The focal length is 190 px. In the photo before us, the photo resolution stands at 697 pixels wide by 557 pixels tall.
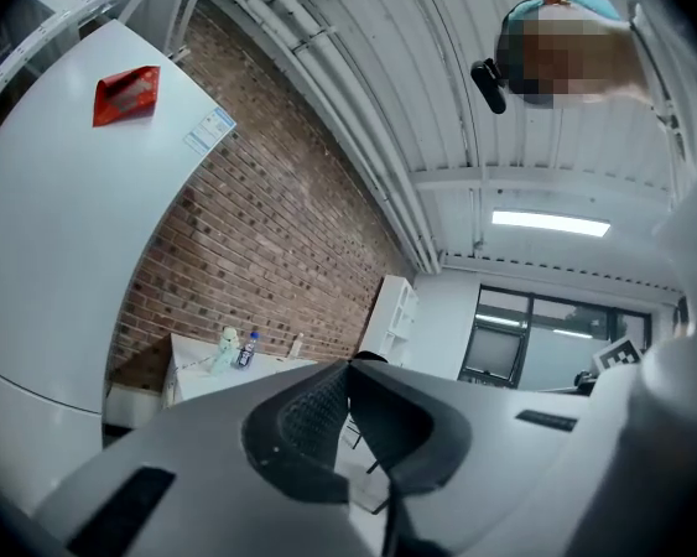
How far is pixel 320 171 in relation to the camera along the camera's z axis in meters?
1.318

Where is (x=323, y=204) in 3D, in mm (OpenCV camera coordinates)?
(-195, -586, 1414)

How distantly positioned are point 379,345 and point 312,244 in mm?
1307

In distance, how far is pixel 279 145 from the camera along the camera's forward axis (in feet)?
3.319

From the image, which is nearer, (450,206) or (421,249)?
(450,206)

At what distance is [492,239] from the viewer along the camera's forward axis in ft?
7.456

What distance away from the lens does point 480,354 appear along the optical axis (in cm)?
258.5

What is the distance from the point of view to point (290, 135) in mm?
1053

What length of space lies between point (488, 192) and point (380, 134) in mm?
1306

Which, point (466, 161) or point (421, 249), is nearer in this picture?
point (466, 161)

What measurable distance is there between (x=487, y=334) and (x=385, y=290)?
2.039 meters

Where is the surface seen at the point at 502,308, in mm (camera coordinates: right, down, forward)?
(2569, 526, 2647)

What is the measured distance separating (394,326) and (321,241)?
1338 mm

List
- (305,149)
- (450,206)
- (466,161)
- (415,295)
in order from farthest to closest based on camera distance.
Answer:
1. (415,295)
2. (450,206)
3. (466,161)
4. (305,149)

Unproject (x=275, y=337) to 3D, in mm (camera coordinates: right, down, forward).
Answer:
(-523, 429, 1269)

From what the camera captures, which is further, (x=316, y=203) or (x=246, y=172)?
(x=316, y=203)

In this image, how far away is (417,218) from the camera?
1.970 m

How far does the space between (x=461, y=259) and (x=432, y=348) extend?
1.580m

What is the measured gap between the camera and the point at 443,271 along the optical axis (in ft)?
10.286

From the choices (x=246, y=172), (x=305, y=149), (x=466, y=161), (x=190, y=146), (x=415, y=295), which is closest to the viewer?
(x=190, y=146)

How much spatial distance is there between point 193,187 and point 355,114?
1.201 meters

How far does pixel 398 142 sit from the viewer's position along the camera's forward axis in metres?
1.563

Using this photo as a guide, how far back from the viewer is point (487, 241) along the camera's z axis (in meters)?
2.362
